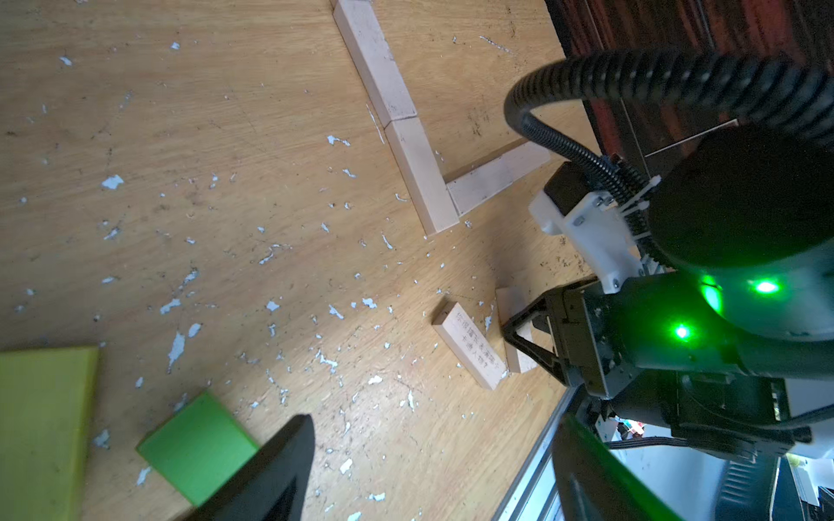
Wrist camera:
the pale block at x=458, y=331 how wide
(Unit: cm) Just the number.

2.8

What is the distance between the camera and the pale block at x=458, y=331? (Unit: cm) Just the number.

23.4

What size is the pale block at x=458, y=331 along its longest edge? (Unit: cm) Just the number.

7.8

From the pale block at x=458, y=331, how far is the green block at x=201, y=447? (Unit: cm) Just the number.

16.6

